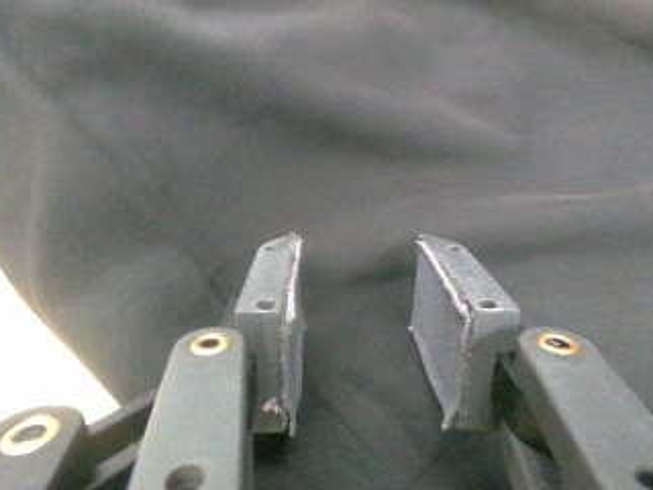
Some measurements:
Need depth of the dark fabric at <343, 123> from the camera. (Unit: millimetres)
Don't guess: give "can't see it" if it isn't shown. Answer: Approximately 151 mm.
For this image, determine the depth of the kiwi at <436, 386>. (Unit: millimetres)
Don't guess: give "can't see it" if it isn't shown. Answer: can't see it
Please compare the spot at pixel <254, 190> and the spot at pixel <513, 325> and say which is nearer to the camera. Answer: The spot at pixel <513, 325>.
